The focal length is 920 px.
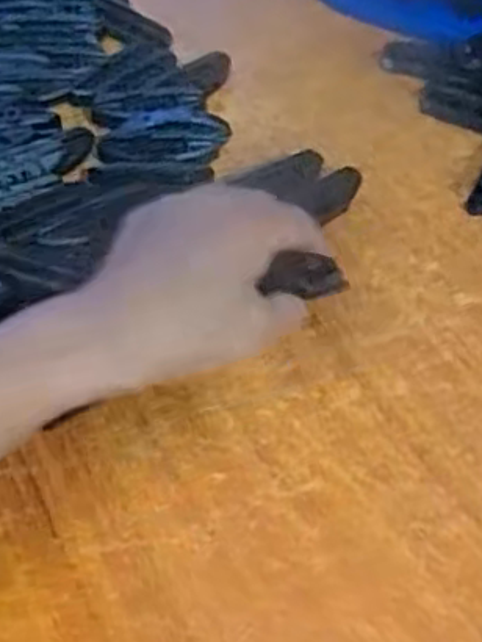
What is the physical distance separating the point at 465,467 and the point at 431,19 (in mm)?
360

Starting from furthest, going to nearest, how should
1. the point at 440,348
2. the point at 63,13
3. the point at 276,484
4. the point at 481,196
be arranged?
the point at 63,13, the point at 481,196, the point at 440,348, the point at 276,484

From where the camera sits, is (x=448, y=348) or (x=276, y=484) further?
(x=448, y=348)

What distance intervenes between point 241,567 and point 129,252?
0.141 m

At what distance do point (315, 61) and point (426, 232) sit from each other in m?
0.185

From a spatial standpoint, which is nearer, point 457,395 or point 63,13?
point 457,395

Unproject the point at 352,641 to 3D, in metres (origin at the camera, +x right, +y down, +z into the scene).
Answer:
(0.043, 0.122, 0.376)

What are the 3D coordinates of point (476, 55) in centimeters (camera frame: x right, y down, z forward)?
(15.7, -17.6, 59.3)

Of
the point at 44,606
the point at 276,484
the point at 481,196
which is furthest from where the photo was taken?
the point at 481,196

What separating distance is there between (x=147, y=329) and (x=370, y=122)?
0.284 metres

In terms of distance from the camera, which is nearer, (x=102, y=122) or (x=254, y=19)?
(x=102, y=122)

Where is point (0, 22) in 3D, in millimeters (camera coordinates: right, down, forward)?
(-170, -211, 623)

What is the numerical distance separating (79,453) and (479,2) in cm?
43.3

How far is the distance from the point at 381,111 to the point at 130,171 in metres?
0.185

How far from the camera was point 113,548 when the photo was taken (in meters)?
0.394

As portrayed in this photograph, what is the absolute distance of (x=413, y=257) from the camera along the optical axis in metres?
0.519

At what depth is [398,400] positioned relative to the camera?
0.451 meters

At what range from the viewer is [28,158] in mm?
511

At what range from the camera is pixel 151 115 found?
55.7 cm

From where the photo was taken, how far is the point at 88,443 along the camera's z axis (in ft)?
1.401

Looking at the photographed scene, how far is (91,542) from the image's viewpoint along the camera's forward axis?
0.395 metres

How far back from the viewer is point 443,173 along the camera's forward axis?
56.6 centimetres

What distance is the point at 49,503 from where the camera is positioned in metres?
0.407
